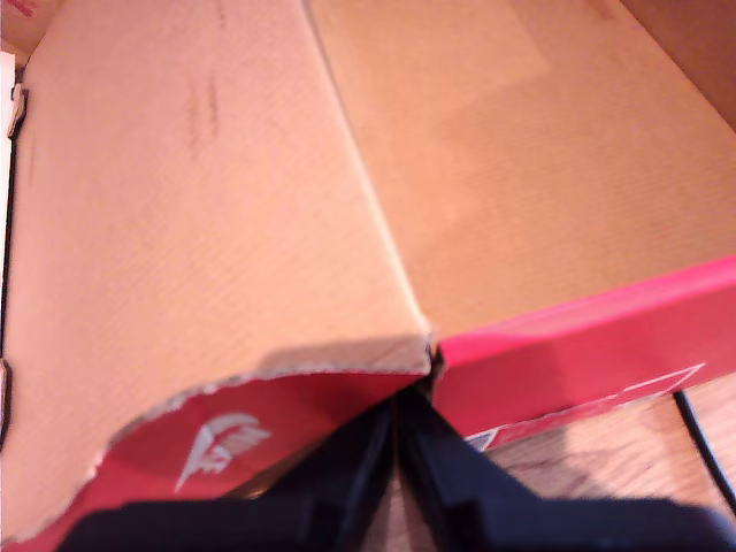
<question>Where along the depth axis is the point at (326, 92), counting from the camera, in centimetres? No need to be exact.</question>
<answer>13 cm</answer>
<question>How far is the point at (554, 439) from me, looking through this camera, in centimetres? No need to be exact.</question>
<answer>20 cm</answer>
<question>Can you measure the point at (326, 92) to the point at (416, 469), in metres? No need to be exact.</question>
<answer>0.09 m</answer>
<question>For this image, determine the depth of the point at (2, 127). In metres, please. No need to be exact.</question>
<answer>0.27 m</answer>
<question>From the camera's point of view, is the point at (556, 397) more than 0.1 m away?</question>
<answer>Yes</answer>
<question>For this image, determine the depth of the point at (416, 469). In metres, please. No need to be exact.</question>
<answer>0.10 m</answer>
